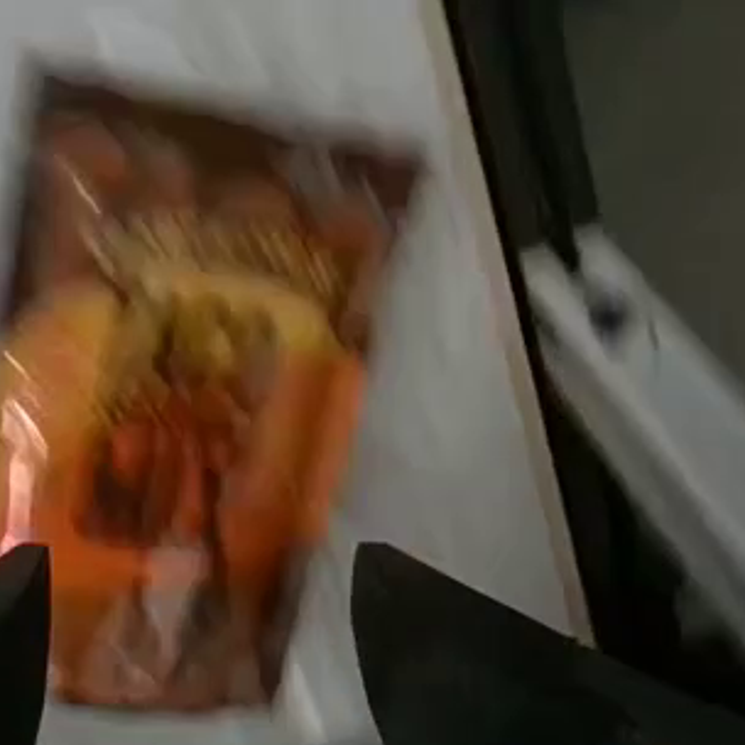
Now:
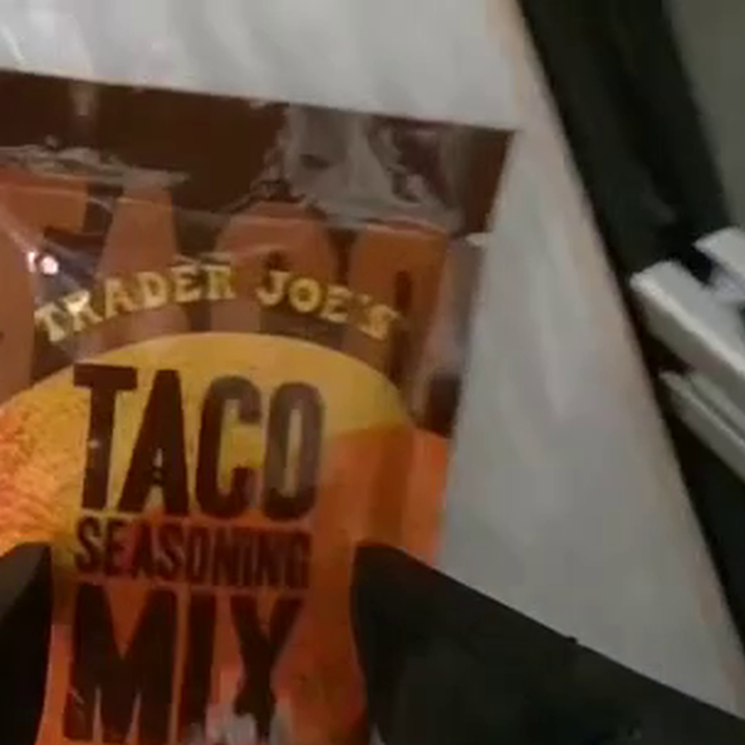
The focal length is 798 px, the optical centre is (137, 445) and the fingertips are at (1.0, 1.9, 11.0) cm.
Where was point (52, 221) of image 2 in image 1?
[102, 171]
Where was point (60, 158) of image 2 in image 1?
[114, 127]
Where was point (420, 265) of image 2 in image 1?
[357, 241]
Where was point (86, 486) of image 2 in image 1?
[107, 362]
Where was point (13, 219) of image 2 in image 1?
[74, 165]
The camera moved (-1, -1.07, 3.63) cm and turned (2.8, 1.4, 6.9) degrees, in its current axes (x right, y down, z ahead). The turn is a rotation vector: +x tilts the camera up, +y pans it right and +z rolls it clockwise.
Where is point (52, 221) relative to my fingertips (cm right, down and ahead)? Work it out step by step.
Match in image 1: (102, 171)
Lens distortion: small
Corrected for the turn = (102, 171) rotated by (-2.8, -1.4, -6.9) degrees = (53, 221)
Disparity in x = 53 - 52 = 1 px, too small to triangulate
Depth ≈ 10.4 cm
Right of the camera = (x - centre x) · depth / focal length = (52 - 137) · 10.4 / 798 = -1.1 cm
Down from the camera = (y - centre y) · depth / focal length = (221 - 445) · 10.4 / 798 = -2.9 cm
From the fingertips = (right, down, depth) - fingertips = (-1.1, -2.9, 10.4) - (1.0, 1.9, 11.0) = (-2.1, -4.8, -0.6) cm
Between the fingers? no
